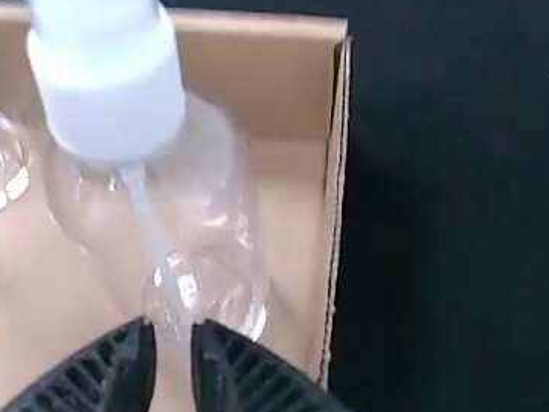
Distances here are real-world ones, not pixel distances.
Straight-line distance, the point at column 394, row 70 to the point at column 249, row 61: 6 centimeters.
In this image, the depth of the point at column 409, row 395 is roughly 19 centimeters.
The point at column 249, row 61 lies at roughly 20 centimeters from the camera.
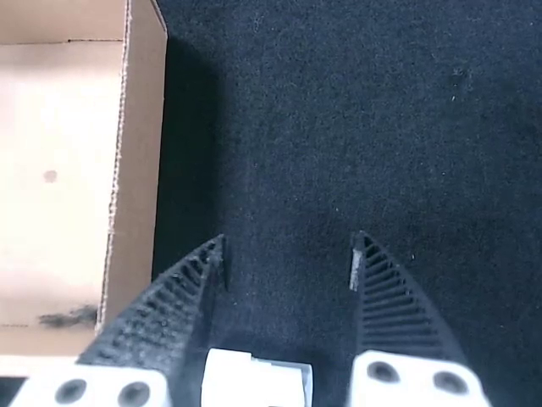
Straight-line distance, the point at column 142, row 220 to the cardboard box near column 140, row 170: 2 centimeters.
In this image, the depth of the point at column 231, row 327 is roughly 16 centimeters.
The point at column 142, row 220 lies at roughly 15 centimeters from the camera.
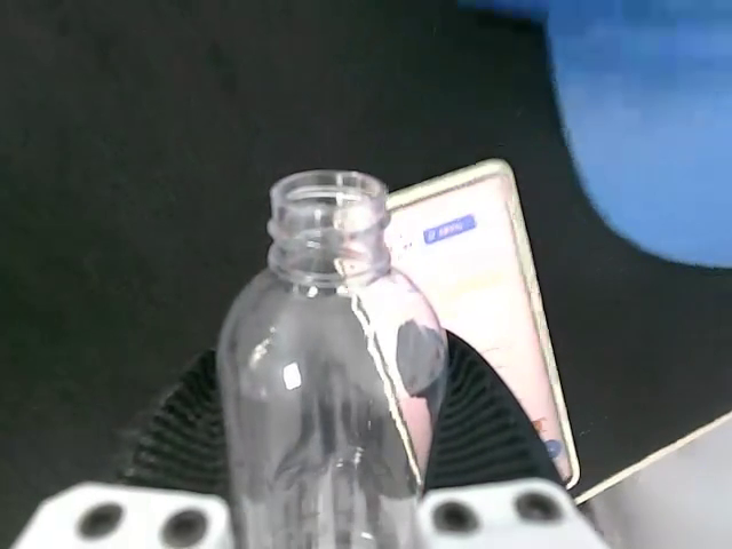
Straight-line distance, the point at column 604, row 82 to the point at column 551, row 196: 5 centimeters.
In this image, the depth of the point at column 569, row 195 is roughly 23 centimeters.
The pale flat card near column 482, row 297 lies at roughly 23 centimeters from the camera.
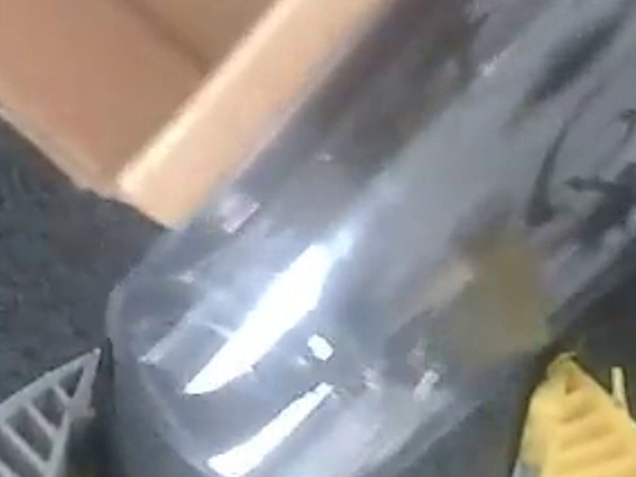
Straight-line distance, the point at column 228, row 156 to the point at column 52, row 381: 4 centimeters.
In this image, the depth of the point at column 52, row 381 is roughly 12 centimeters.
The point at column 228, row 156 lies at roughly 11 centimeters from the camera.
